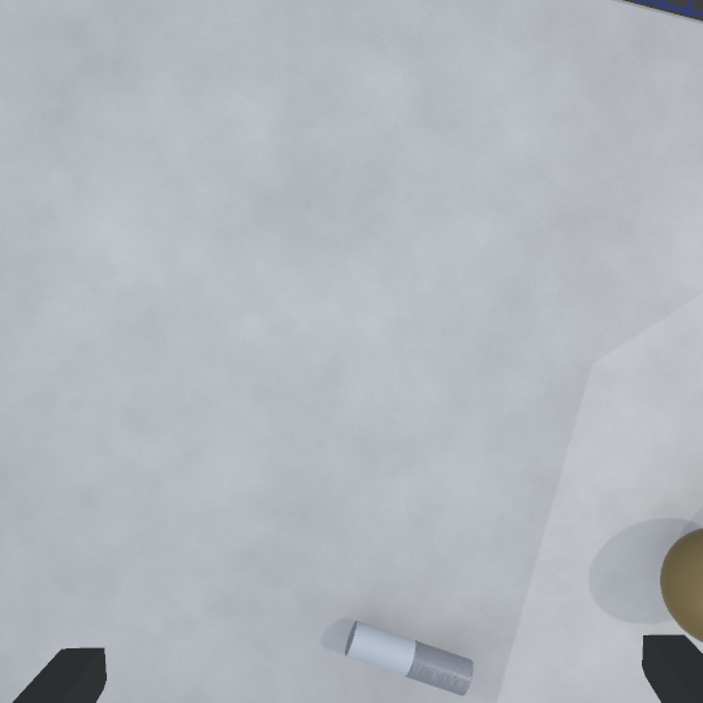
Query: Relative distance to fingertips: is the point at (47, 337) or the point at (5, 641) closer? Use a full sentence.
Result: Relative to the fingertips, the closer of the point at (47, 337) and the point at (5, 641) is the point at (47, 337).
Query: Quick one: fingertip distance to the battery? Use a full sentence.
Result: The battery sits 26.6cm from the gripper's fingertips.
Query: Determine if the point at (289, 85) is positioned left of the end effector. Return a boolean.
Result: True
